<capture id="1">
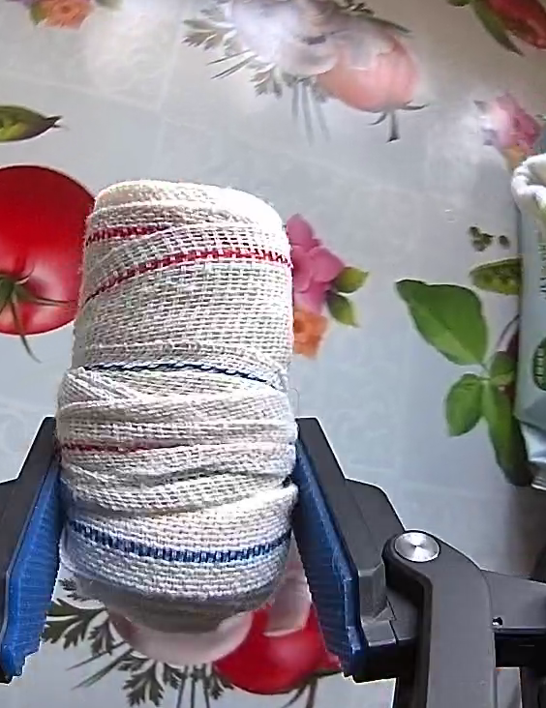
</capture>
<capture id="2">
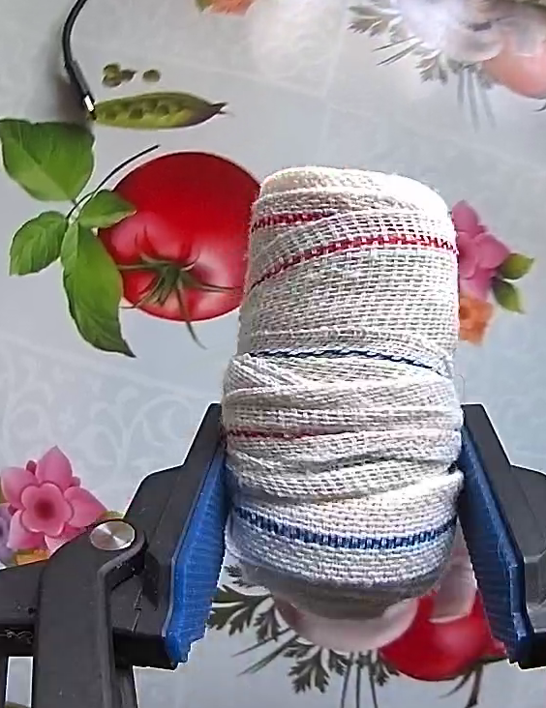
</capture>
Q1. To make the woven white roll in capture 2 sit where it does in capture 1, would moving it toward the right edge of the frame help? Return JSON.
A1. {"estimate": "no"}

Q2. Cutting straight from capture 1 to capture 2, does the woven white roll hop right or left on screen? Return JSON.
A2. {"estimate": "right"}

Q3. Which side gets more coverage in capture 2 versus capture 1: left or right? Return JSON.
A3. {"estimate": "left"}

